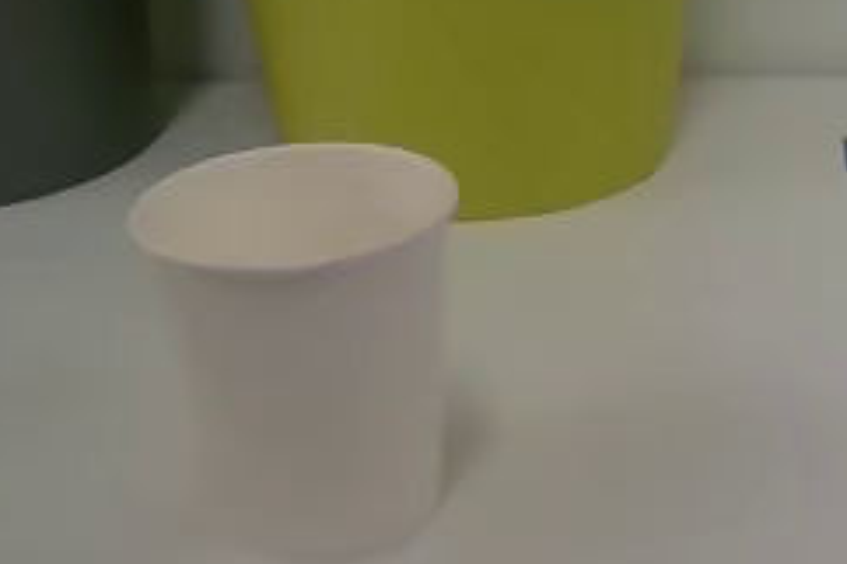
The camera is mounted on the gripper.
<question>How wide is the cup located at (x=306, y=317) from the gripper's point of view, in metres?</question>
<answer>I'd put it at 0.058 m.</answer>
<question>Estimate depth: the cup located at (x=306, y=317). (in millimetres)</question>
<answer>Maybe 282 mm.</answer>
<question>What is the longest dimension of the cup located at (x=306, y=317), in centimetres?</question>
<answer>Around 9.9 cm long.</answer>
